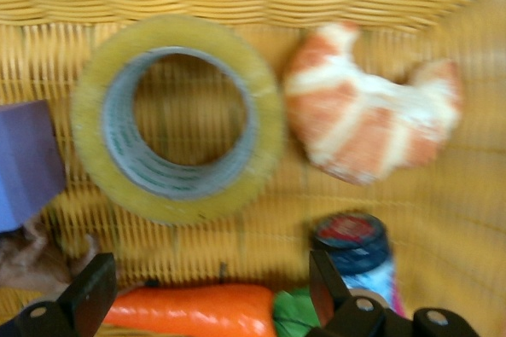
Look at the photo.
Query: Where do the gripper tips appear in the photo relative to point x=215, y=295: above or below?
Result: Above
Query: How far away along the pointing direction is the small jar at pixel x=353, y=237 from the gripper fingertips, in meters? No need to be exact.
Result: 0.04 metres
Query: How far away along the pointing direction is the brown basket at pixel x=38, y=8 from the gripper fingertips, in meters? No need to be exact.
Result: 0.05 metres
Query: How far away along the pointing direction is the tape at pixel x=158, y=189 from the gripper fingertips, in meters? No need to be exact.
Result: 0.03 metres
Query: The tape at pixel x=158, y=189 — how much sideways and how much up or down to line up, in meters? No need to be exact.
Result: Left: 0.03 metres; up: 0.03 metres
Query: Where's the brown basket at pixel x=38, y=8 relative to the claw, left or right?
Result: Left
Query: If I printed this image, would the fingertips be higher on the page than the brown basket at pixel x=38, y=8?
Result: No
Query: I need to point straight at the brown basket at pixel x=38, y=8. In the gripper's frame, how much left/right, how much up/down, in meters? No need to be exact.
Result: Left: 0.11 metres; up: 0.13 metres
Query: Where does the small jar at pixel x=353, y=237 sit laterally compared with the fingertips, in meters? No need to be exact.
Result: Right: 0.09 metres
